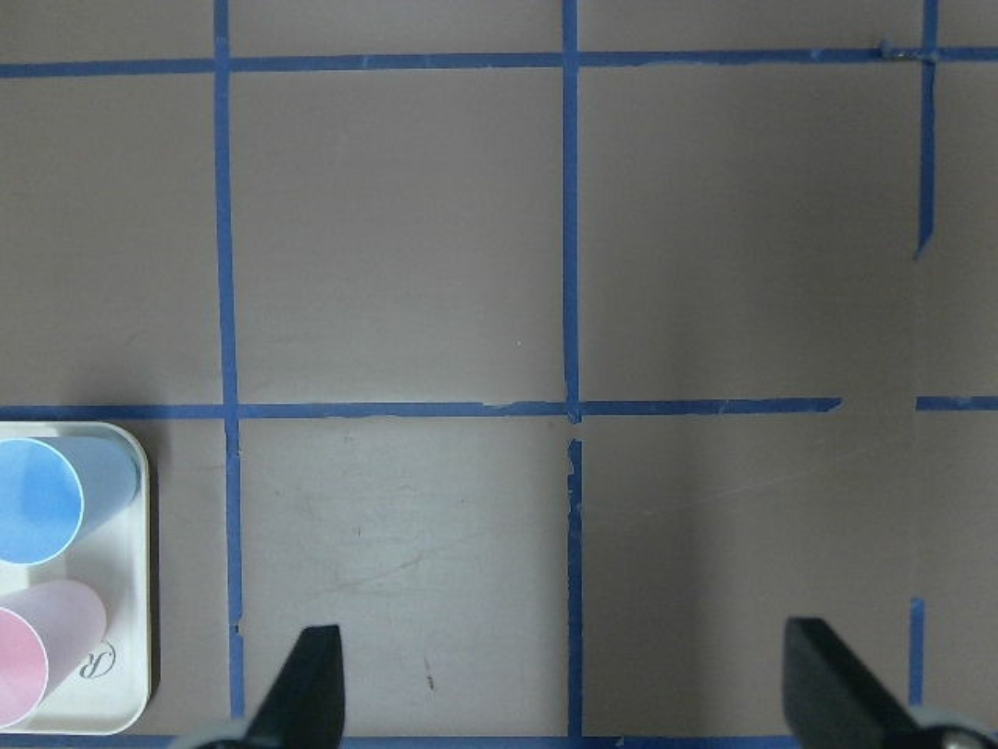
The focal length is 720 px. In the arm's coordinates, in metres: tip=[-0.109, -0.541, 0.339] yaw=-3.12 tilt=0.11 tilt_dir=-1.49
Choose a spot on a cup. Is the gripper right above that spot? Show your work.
Cup: pixel (64, 484)
Going straight down, the gripper lands at: (528, 456)
Offset right in the image ≈ -0.298 m
Offset up in the image ≈ -0.008 m
Image right, in the arm's axes = (cos(yaw), sin(yaw)) = (cos(-3.12), sin(-3.12)) = (-1.000, -0.022)
Image up, in the arm's axes = (-sin(yaw), cos(yaw)) = (0.022, -1.000)
Move = offset right × image right + offset up × image up = -0.298 × (-1.000, -0.022) + (-0.008) × (0.022, -1.000) = (0.298, 0.015) m
New position = tip + move = (-0.109, -0.541) + (0.298, 0.015) = (0.189, -0.526) m
Distance to move = √(0.298² + 0.015²) = 0.298 m
Lined up (within 0.02 m)? 0.298 ≥ 0.02, so no
